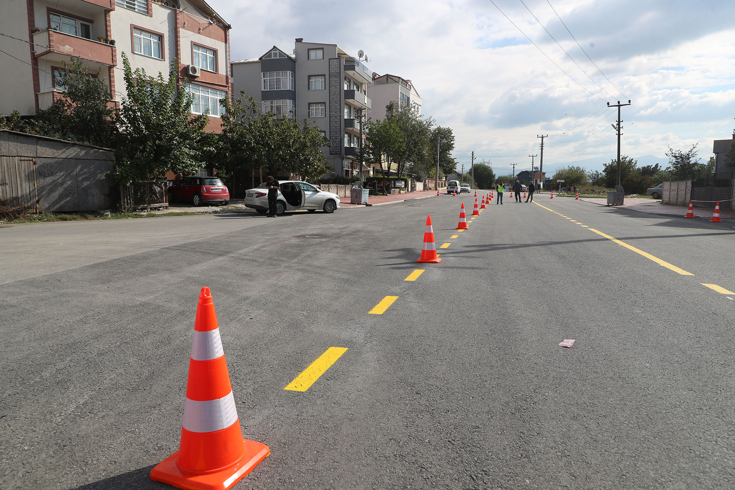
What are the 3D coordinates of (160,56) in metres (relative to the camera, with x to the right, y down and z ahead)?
(-12.68, -11.59, 30.17)

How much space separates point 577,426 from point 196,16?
1408 inches

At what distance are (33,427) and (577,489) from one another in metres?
3.02

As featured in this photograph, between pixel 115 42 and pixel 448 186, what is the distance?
147ft

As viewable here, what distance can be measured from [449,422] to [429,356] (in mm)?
1148

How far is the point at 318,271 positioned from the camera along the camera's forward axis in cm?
812

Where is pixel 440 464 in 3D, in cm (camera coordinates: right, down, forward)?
(37, 112, 252)

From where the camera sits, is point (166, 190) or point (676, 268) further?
point (166, 190)

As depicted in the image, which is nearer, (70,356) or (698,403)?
(698,403)

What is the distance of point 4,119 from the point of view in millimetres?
21609

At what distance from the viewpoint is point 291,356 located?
13.4ft

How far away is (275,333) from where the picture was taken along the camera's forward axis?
4.75m

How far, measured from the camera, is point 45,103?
2453cm

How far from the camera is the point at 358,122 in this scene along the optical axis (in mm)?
57500

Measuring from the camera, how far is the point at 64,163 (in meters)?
19.8

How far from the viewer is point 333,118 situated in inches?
2141

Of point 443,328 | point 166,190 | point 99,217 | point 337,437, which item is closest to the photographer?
point 337,437

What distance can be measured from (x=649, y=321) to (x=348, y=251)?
626cm

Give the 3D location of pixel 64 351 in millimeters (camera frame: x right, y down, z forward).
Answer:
(-2594, 912, 4211)

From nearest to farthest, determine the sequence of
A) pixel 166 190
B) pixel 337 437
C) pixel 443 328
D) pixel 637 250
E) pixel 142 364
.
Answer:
pixel 337 437 < pixel 142 364 < pixel 443 328 < pixel 637 250 < pixel 166 190

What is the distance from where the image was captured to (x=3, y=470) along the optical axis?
2459 mm

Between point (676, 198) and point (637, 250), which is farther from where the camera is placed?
point (676, 198)

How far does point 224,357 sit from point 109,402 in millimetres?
1255
